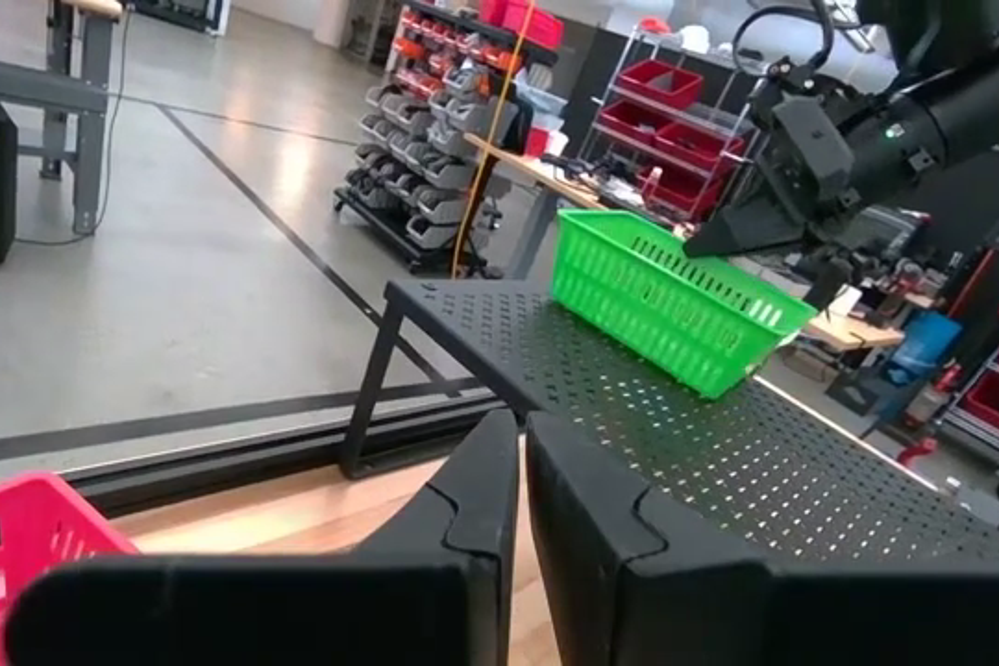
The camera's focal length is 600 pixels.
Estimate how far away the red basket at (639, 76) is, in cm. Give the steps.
True size: about 63.0 cm
Opposite edges: (627, 70), (699, 95)
Apparent size = sqrt((699 - 627)^2 + (95 - 70)^2) = 76 px
Depth = focal length * true size / apparent size = 600 * 63.0 / 76 = 497.4 cm
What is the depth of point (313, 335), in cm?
225.0
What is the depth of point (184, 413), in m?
1.637
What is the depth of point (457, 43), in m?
2.913
